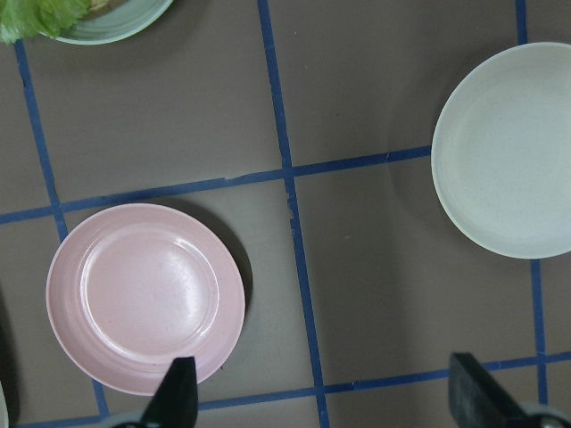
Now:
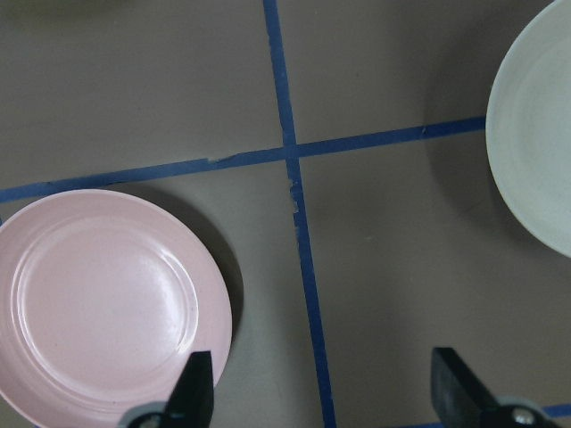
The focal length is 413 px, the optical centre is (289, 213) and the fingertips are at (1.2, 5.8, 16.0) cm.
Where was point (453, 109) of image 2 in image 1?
[409, 140]
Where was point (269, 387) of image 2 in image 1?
[272, 351]
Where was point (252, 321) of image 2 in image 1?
[259, 301]
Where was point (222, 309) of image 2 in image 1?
[237, 292]
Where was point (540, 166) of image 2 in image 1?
[474, 182]
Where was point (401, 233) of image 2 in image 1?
[371, 233]
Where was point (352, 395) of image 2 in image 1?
[335, 357]
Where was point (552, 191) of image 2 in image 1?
[483, 201]
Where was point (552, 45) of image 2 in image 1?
[483, 92]
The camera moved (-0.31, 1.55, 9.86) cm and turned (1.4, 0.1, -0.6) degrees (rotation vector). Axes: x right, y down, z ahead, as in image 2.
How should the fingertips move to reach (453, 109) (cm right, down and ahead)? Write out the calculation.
In image 1: (409, 140)
Lens distortion: small
Without the rotation = (409, 140) rotated by (-1.4, -0.1, 0.6) degrees = (408, 152)
Disparity in x = 408 - 453 = -45 px
Pixels from centre = 408 - 289 = 119 px
Depth = (focal length × move right - pixels from centre × move ahead) / disparity = (413 × (-0.31) - 119 × 9.86) / (-45) = (-128.03 - 1173.34) / (-45) = -1301.37 / (-45) = 28.9 cm
Right of the camera = (x - centre x) × depth / focal length = (453 - 289) × 28.9 / 413 = 11.5 cm
Down from the camera = (y - centre y) × depth / focal length = (109 - 213) × 28.9 / 413 = -7.3 cm
Offset = (right, down, depth) - fingertips = (11.5, -7.3, 28.9) - (1.2, 5.8, 16.0) = (10.3, -13.1, 12.9) cm
Between the fingers? no
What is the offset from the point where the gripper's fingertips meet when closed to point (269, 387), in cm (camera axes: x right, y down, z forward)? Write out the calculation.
In image 1: (272, 351)
Lens distortion: small
Without the rotation = (272, 351) rotated by (-1.4, -0.1, 0.6) degrees = (270, 362)
Disparity in y = 362 - 387 = -25 px
Pixels from centre = 362 - 213 = 149 px
Depth = (focal length × move down - pixels from centre × move ahead) / disparity = (413 × 1.55 - 149 × 9.86) / (-25) = (640.15 - 1469.14) / (-25) = -828.99 / (-25) = 33.2 cm
Right of the camera = (x - centre x) × depth / focal length = (269 - 289) × 33.2 / 413 = -1.6 cm
Down from the camera = (y - centre y) × depth / focal length = (387 - 213) × 33.2 / 413 = 14.0 cm
Offset = (right, down, depth) - fingertips = (-1.6, 14.0, 33.2) - (1.2, 5.8, 16.0) = (-2.8, 8.2, 17.2) cm
Between the fingers? no
